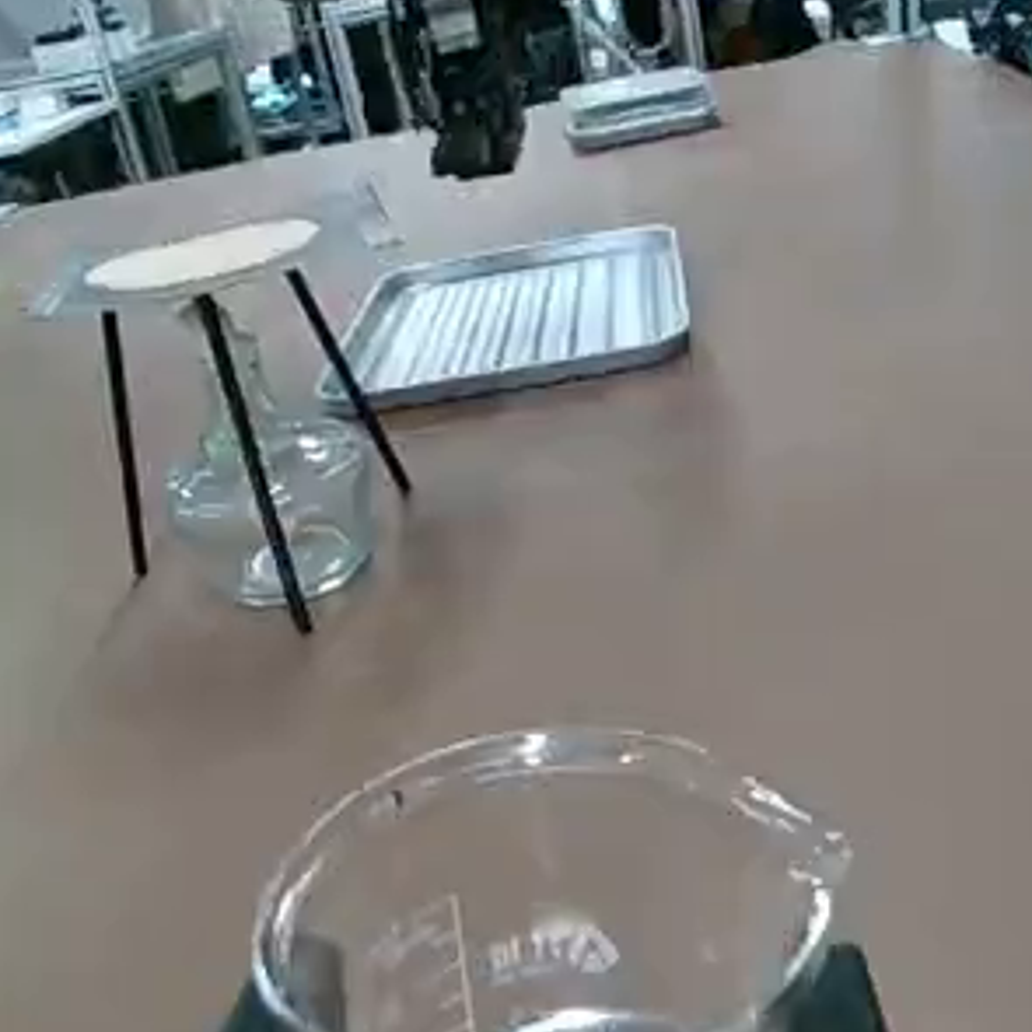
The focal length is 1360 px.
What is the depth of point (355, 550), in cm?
51.9
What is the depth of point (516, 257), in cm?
89.6
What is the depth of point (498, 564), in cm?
51.1
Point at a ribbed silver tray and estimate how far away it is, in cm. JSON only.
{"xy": [540, 316], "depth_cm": 76.8}
